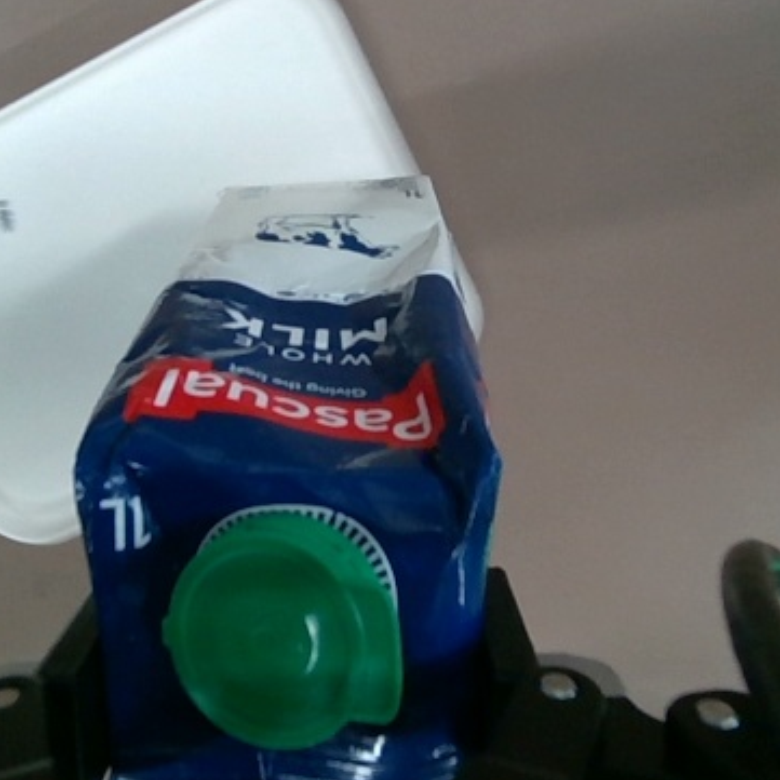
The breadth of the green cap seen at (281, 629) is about 33 millimetres.
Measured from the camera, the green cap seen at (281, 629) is 117 millimetres away.
